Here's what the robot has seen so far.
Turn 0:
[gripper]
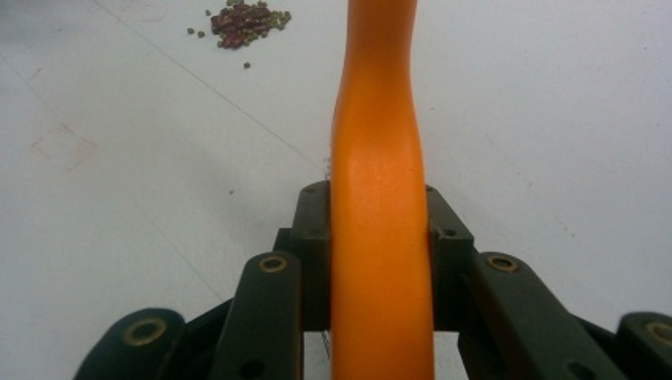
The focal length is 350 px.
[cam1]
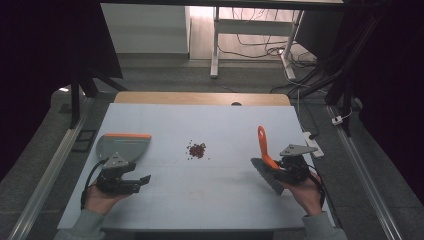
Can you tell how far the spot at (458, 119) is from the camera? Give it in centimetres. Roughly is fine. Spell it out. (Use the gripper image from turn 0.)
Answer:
Twenty-three centimetres
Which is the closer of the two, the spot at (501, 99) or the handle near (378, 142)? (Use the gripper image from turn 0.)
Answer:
The handle near (378, 142)
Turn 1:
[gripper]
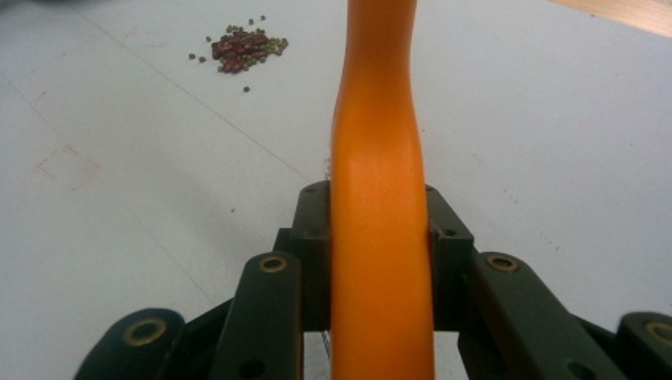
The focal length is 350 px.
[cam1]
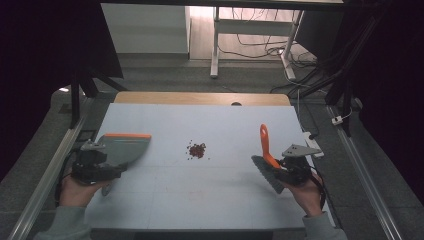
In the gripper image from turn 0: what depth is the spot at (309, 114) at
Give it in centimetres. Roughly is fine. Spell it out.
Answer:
Twenty-four centimetres
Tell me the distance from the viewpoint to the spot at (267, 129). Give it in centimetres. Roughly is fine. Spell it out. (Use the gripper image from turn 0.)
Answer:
Twenty-three centimetres
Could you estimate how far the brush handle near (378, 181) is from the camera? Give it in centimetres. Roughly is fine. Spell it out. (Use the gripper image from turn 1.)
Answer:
Eight centimetres
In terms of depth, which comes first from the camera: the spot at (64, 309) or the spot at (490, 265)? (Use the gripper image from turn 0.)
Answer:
The spot at (490, 265)
